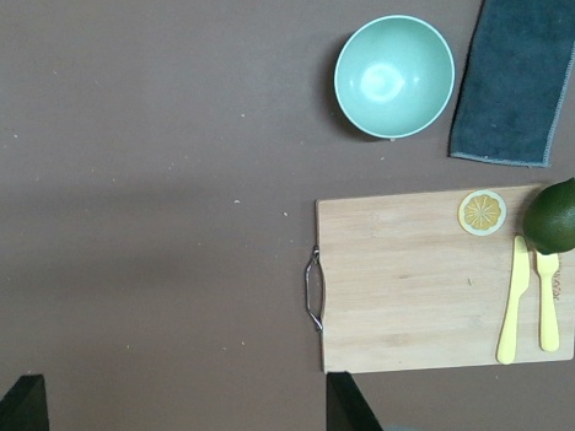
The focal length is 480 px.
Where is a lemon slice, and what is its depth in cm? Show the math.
Location: (482, 209)
Opposite edges: (458, 212), (505, 212)
Apparent size = 505 - 458 = 47 px
Actual size ~ 5.8 cm
Distance from the camera = focal length * actual size / apparent size = 480 * 5.8 / 47 = 59.2 cm
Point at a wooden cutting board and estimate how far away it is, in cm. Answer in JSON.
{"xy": [414, 286], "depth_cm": 61.0}
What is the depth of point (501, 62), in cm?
56.6
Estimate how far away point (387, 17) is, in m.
0.52
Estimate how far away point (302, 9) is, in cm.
56.6
